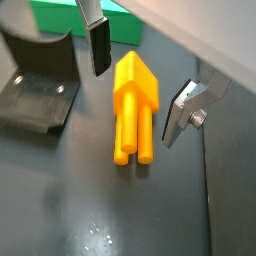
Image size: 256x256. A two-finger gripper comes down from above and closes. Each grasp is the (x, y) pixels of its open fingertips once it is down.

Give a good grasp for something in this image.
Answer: [[104, 100], [163, 98]]

